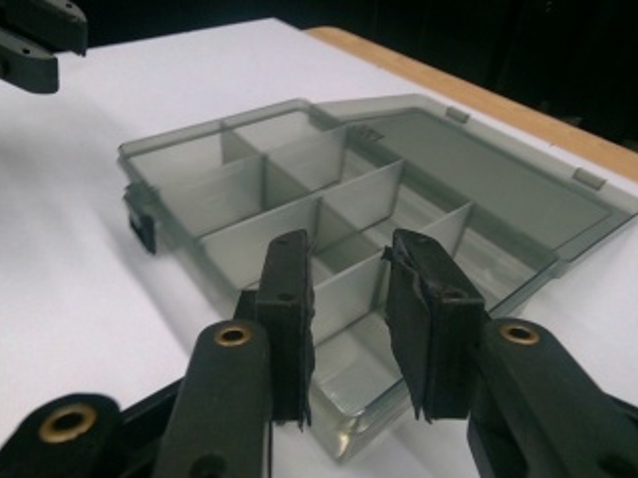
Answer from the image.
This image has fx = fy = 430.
point x=409, y=447 z-depth ... 16.9 centimetres.
more remote of point x=561, y=36 and the box @ x=232, y=196 ... Point x=561, y=36.
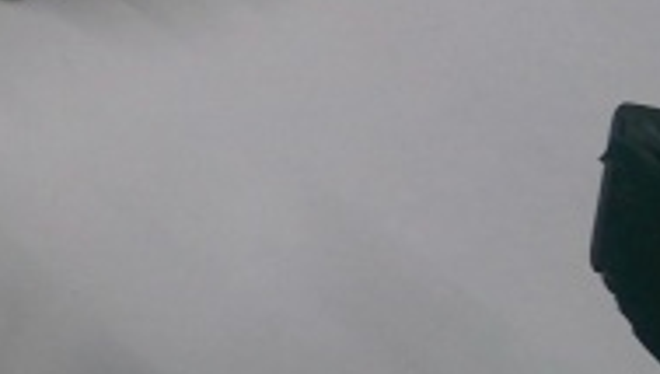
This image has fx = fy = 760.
point x=183, y=162 z-depth ... 16.7 centimetres.
more remote of point x=85, y=29 and point x=340, y=22 ... Point x=340, y=22.
